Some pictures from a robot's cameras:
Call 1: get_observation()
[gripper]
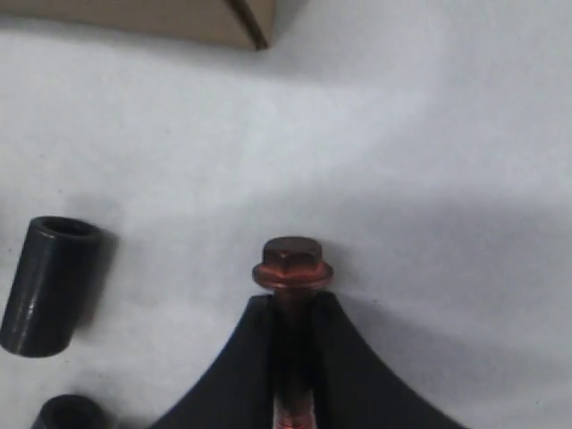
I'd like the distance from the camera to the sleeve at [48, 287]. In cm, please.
10.7 centimetres.
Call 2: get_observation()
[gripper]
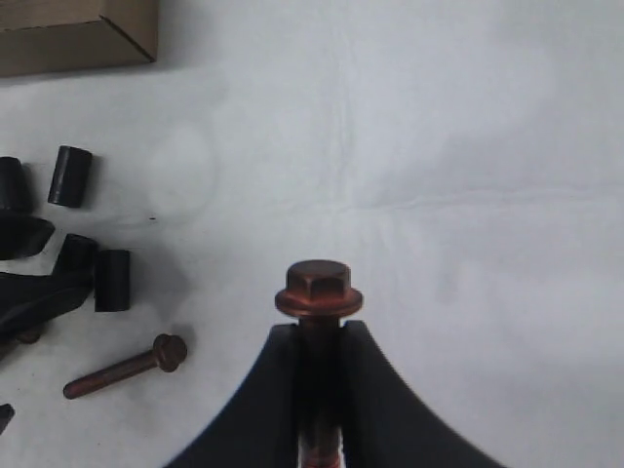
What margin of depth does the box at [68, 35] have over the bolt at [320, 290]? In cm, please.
15.2 centimetres.
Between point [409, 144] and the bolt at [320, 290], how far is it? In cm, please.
16.9 centimetres.
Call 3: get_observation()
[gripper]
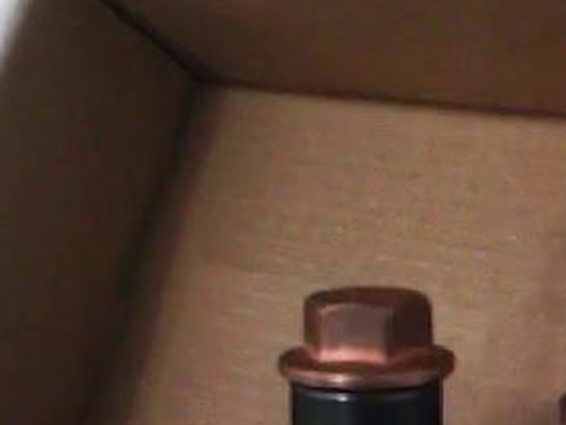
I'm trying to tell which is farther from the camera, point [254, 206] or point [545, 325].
Point [254, 206].
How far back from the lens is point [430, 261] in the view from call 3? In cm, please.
18.3 centimetres.
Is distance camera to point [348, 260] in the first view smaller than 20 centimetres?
Yes.
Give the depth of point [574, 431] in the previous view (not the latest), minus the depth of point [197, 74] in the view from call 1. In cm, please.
10.8 centimetres.
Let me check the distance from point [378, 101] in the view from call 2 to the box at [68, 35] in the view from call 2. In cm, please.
16.7 centimetres.
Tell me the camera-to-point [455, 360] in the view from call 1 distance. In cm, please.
11.7 centimetres.
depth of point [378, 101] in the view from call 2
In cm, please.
26.0 centimetres.
